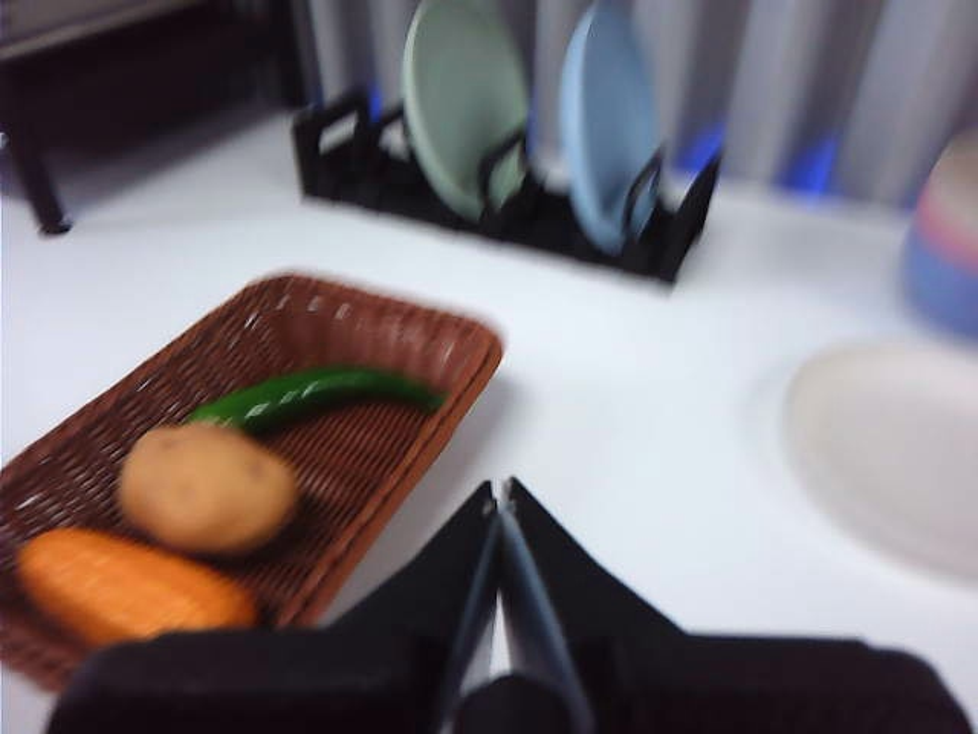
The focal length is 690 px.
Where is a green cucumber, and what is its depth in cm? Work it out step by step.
Pixel: (307, 392)
Edges: (190, 413), (425, 383)
Apparent span = sqrt((425 - 190)**2 + (413 - 383)**2) = 237 px
Actual span ~ 14.4 cm
Depth = focal length * actual span / apparent span = 690 * 14.4 / 237 = 41.9 cm
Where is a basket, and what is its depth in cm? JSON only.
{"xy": [384, 328], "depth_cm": 47.4}
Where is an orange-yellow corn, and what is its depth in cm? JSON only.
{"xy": [124, 587], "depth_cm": 30.1}
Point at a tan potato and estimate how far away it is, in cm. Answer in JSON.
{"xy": [207, 487], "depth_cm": 33.1}
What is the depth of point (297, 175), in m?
0.779
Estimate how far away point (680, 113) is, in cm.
75.7
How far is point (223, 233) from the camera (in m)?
0.673
